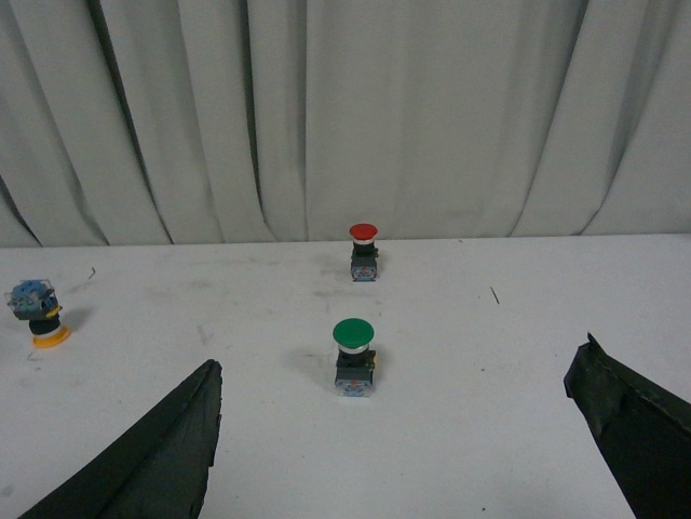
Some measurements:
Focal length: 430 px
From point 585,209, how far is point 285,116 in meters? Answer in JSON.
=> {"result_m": 0.477}
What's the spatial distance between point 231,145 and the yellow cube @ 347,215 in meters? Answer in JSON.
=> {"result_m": null}
